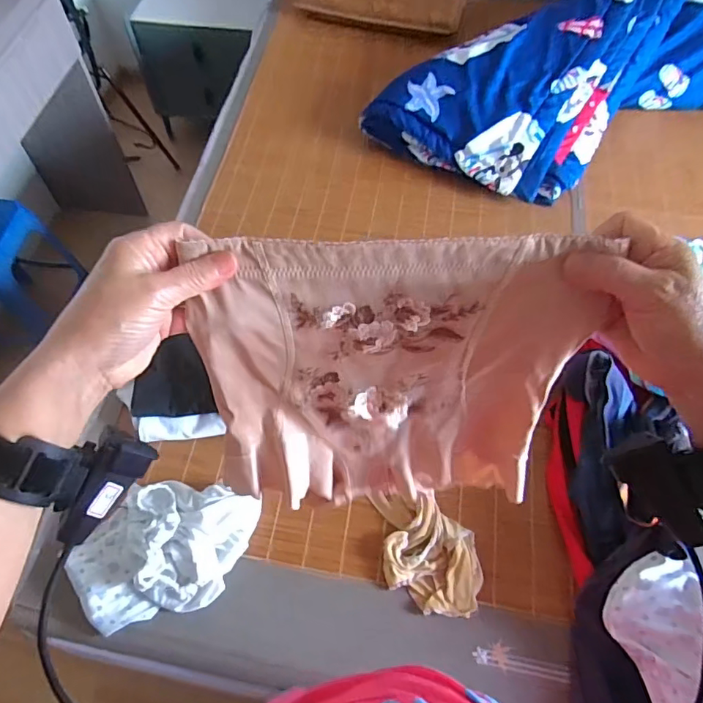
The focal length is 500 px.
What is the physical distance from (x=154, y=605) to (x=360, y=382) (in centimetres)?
56.7

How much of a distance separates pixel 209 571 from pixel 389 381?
50.5cm

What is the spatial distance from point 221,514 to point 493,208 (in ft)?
3.099

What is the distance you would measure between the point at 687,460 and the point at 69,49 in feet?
5.689

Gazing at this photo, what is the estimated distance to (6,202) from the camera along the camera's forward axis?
1.376 meters

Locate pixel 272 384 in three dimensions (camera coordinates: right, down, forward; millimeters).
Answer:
(-65, 28, 399)

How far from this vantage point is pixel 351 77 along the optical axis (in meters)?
1.613

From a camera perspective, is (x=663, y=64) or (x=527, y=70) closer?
(x=527, y=70)

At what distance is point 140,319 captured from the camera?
28.9 centimetres

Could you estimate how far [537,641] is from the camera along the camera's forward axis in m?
0.732

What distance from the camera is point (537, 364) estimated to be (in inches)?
15.00

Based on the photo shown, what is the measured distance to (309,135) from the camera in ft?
4.715

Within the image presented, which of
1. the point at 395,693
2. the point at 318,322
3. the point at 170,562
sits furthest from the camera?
the point at 170,562

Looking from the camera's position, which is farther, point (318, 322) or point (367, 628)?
point (367, 628)

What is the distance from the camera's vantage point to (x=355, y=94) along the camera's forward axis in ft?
5.163

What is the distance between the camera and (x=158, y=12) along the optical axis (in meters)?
1.922

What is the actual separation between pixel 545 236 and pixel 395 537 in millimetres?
598

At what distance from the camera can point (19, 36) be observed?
1239mm

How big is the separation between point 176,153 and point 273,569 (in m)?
2.136

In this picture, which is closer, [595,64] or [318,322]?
[318,322]

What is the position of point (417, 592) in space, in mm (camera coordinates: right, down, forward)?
(103, 381, 755)

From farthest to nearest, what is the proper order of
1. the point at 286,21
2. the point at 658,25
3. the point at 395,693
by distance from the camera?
the point at 286,21 > the point at 658,25 > the point at 395,693

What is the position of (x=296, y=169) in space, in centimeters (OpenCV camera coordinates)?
(-14.6, -46.4, 133.8)
